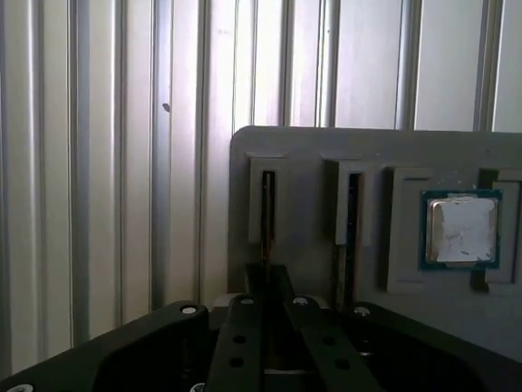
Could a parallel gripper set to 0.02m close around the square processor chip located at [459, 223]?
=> No.
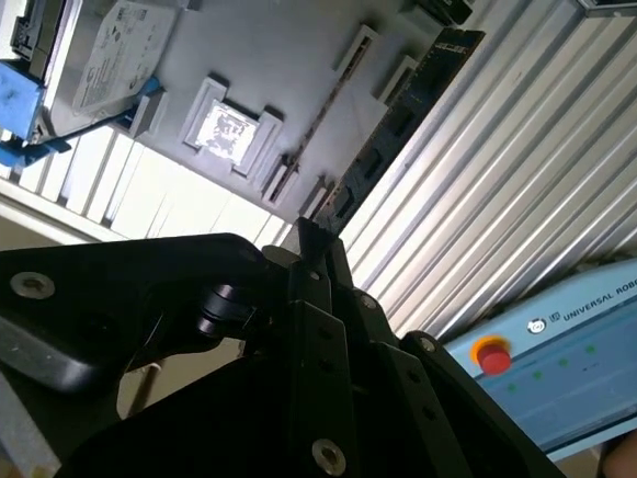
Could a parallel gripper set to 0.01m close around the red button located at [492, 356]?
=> No.
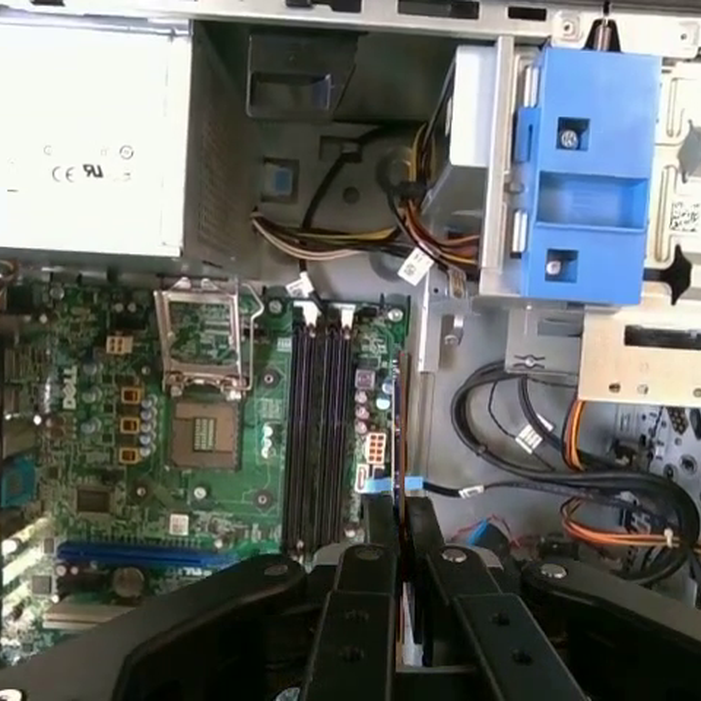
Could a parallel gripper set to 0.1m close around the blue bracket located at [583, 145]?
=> Yes.
